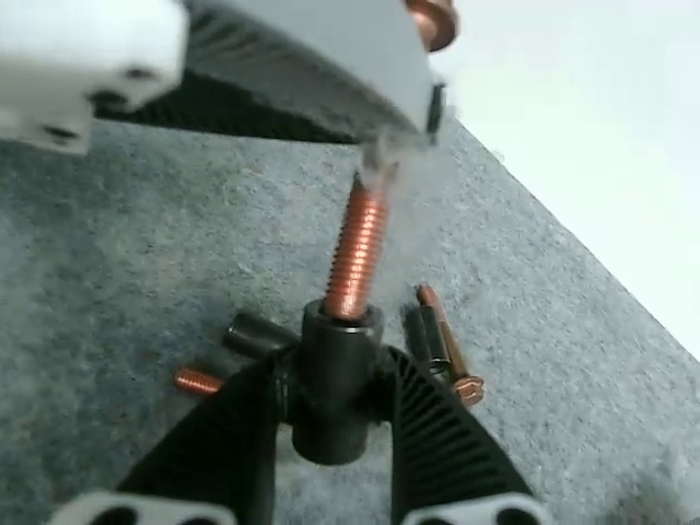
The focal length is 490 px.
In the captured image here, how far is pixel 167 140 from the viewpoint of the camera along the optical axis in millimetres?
266

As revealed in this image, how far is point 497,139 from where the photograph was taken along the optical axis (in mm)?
466

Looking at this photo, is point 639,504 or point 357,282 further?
point 639,504

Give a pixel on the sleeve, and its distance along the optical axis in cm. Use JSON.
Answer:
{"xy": [334, 383], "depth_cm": 11.4}

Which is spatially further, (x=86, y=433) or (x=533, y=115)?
(x=533, y=115)

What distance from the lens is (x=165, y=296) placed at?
0.209m

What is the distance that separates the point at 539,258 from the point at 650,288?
114 mm

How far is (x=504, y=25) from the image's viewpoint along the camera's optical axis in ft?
1.420

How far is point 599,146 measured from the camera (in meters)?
0.416

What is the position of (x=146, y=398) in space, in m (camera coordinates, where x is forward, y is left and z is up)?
(0.181, 0.079, -0.050)

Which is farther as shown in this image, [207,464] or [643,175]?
[643,175]

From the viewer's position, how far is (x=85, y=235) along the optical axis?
0.683 feet

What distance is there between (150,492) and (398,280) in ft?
0.737

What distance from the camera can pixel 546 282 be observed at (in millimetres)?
374

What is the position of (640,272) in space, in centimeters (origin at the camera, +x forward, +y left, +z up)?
(42.7, -24.0, -0.8)

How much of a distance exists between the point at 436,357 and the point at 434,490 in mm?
169

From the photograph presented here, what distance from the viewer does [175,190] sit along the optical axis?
0.247 meters

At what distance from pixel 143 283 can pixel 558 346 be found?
10.21 inches
